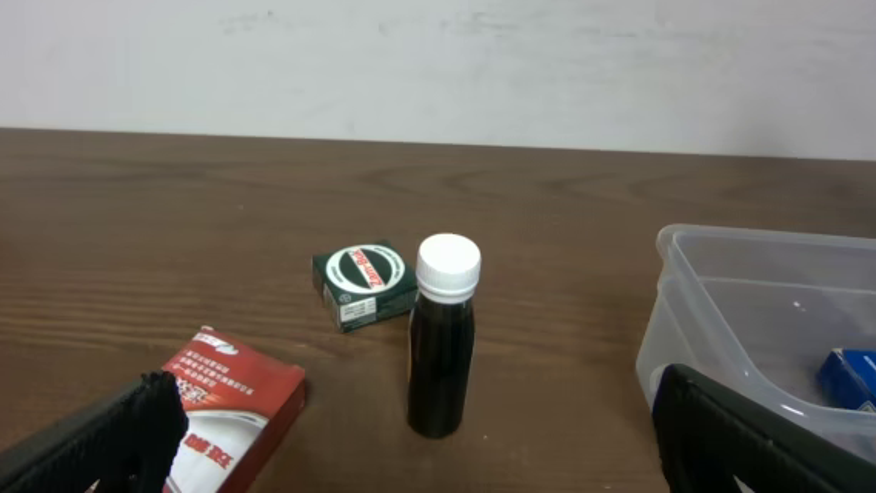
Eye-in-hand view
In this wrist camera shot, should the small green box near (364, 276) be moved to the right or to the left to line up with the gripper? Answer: right
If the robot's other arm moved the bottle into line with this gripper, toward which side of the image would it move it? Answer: left
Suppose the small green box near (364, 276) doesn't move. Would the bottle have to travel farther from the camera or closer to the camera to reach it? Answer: farther
